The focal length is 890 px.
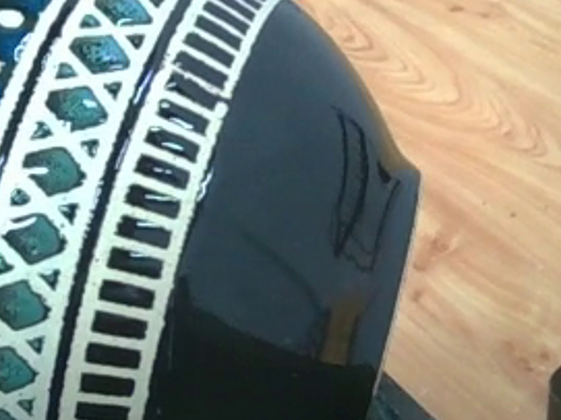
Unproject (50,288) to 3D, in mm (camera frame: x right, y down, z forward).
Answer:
(-27, 9, 101)

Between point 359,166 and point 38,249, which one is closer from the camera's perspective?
point 38,249

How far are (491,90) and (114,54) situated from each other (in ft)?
1.745

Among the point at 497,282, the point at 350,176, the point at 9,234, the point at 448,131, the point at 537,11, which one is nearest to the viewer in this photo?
the point at 9,234

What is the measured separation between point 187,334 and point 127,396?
0.010m

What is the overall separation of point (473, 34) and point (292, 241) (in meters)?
0.562

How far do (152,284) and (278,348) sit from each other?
2.1cm

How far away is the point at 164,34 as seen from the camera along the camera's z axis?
113mm

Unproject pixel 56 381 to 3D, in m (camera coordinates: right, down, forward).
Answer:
(-0.026, 0.020, 0.102)

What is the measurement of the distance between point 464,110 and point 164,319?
1.730 feet

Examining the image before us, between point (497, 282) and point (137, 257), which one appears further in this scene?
point (497, 282)

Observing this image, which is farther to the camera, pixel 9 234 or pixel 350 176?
pixel 350 176

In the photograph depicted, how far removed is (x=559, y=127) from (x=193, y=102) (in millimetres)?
507

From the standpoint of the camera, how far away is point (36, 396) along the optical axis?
4.00 inches

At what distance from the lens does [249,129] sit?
0.115 m

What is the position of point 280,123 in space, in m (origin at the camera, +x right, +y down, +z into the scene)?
(0.000, -0.011, 0.119)

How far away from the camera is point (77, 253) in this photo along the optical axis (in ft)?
0.333

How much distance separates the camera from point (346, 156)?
12.9 centimetres

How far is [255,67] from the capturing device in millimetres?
119

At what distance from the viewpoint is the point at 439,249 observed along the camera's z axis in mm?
548

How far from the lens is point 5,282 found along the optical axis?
0.100 m

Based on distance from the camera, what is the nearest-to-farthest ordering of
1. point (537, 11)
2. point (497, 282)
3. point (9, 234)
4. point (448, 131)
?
point (9, 234), point (497, 282), point (448, 131), point (537, 11)

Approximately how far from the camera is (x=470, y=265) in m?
0.536
